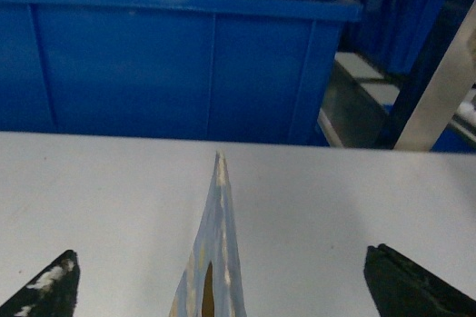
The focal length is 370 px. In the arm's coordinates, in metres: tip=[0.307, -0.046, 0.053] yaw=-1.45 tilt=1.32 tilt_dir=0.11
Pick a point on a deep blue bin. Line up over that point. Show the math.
Deep blue bin: at (213, 52)
Where the gripper would land: (223, 280)
Offset right in the picture ≈ 0.016 m (measured parallel to the ground, though from here the point appears left of the landing spot)
Offset up in the picture ≈ 0.305 m
Picture right, in the arm's axes = (cos(yaw), sin(yaw)) = (cos(-1.45), sin(-1.45)) = (0.121, -0.993)
Picture up, in the arm's axes = (-sin(yaw), cos(yaw)) = (0.993, 0.121)
Move = offset right * picture right + offset up * picture up = 0.016 * (0.121, -0.993) + 0.305 * (0.993, 0.121) = (0.305, 0.021) m
New position = tip + move = (0.307, -0.046) + (0.305, 0.021) = (0.612, -0.025) m
Distance to move = sqrt(0.305^2 + 0.021^2) = 0.306 m
Lined up before moving (within 0.02 m)? 0.306 >= 0.02, so no
